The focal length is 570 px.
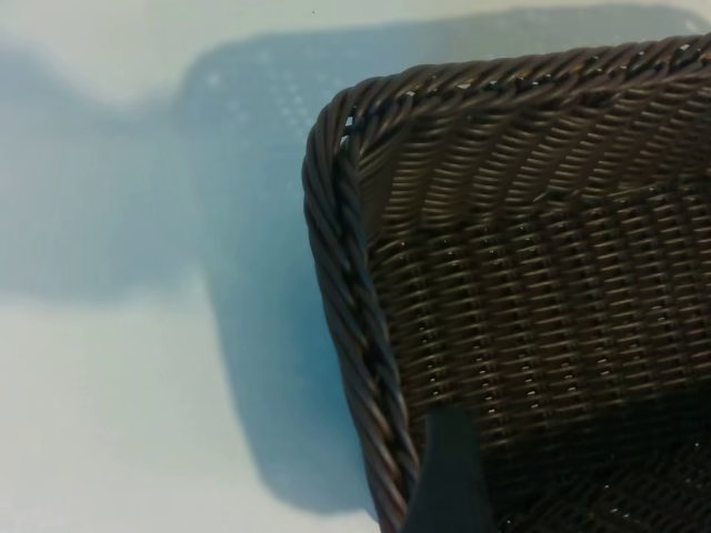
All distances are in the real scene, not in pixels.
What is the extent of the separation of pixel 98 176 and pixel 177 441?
0.450ft

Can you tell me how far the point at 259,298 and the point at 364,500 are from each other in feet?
0.40

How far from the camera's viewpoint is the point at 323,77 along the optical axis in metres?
0.32

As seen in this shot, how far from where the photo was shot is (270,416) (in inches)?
11.69

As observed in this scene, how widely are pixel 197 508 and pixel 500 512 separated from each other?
0.15 m

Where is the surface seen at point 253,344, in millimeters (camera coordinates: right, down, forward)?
(-56, 48, 298)

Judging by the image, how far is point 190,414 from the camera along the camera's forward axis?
11.32 inches

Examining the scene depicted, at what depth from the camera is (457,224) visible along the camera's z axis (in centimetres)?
31.4

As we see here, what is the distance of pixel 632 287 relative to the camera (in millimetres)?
335

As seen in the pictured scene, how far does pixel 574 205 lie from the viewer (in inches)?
12.95

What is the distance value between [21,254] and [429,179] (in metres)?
0.20

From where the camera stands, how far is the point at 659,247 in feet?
1.12

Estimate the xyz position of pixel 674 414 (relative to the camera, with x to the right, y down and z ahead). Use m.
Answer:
(0.179, 0.093, 0.332)

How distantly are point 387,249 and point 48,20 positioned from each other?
8.04 inches

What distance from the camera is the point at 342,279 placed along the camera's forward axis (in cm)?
20.1

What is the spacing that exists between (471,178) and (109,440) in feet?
0.72

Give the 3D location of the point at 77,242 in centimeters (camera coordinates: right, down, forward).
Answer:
(-13.9, -0.4, 28.2)

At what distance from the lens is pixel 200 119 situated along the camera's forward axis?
301mm
